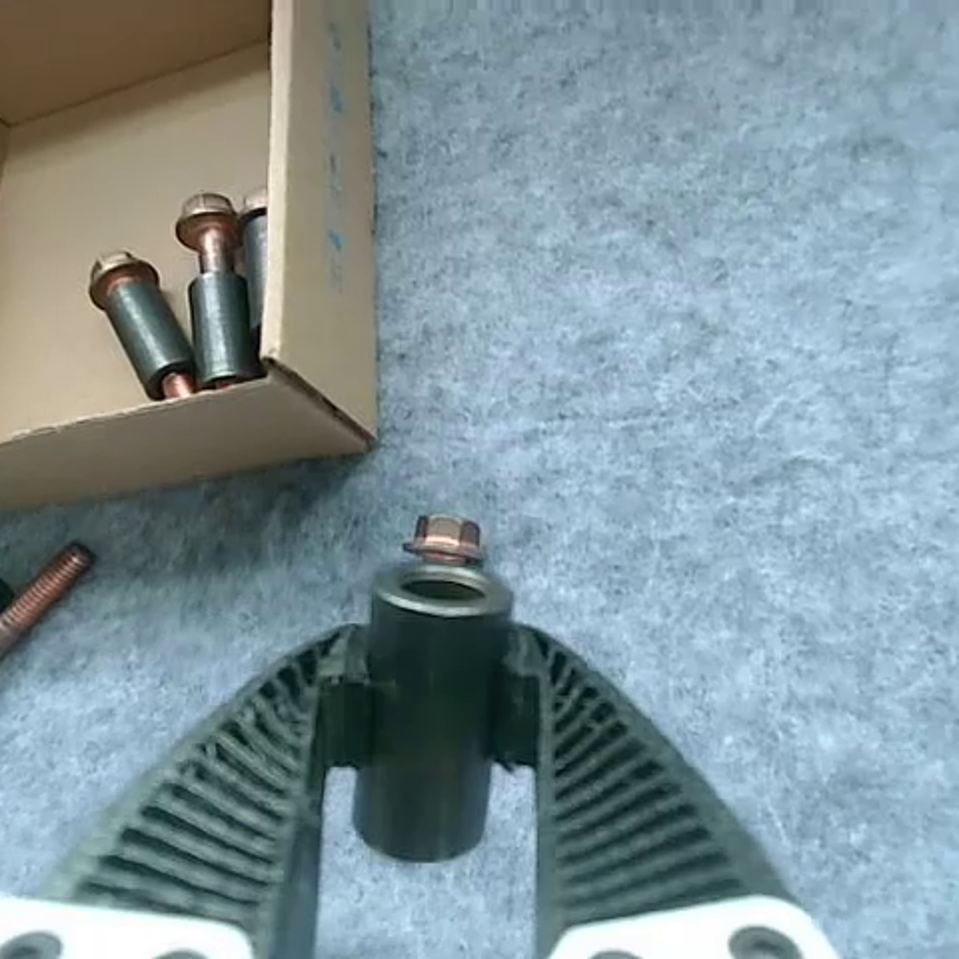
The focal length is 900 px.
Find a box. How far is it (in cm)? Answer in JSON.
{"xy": [322, 222], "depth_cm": 22.6}
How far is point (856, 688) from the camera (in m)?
0.19
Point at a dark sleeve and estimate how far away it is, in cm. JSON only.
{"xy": [430, 722], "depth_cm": 10.7}
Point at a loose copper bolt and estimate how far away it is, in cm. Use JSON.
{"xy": [444, 536], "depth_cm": 21.1}
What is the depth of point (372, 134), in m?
0.27
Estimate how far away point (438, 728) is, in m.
0.11
